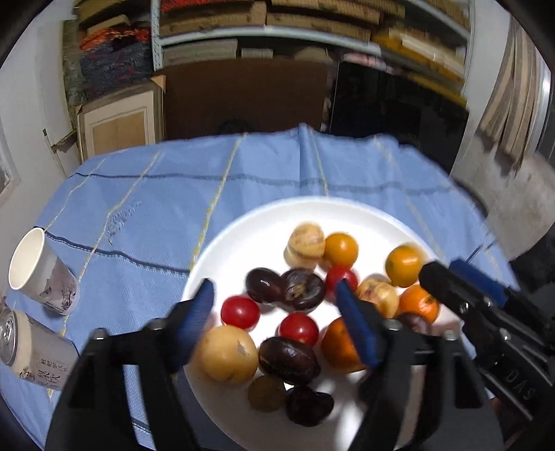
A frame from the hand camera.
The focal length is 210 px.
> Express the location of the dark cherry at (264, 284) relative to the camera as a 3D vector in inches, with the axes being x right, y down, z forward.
(-0.3, 1.6, 6.0)
